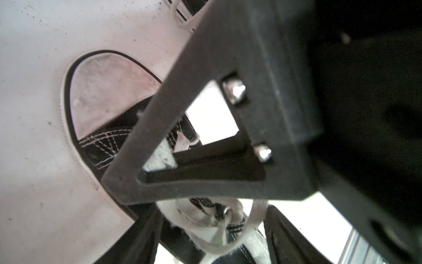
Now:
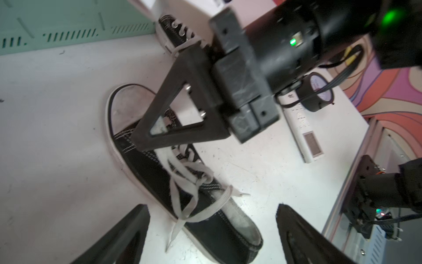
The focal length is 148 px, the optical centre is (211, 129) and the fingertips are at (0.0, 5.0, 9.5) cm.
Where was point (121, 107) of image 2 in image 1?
[87, 93]
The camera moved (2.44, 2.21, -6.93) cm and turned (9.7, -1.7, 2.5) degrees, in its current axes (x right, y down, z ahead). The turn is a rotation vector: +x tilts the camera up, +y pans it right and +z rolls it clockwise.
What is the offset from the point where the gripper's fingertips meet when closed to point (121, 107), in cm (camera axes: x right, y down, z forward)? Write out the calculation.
Same point in image 1: (87, 93)
Lens distortion: small
Corrected for the turn = (87, 93) rotated by (-9.7, 1.7, -2.5) degrees = (96, 124)
Parallax in x = 96 - 121 = -25 px
Pixels from centre = 96 - 211 = -115 px
Depth = (focal length * move right - pixels from centre * move ahead) / parallax = (148 * 2.44 - (-115) * (-6.93)) / (-25) = (361.12 - 796.95) / (-25) = -435.83 / (-25) = 17.4 cm
Right of the camera: about -10.7 cm
Down from the camera: about -2.4 cm
From the fingertips = (right, down, depth) - fingertips = (-10.7, -2.4, 17.4) - (0.0, 5.0, 9.5) = (-10.7, -7.4, 7.9) cm
Would the fingertips close on that exact spot? no
